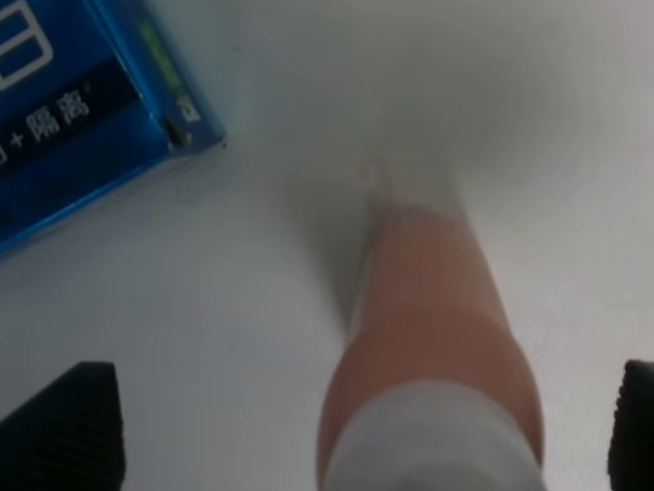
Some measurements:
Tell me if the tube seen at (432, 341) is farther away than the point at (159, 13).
No.

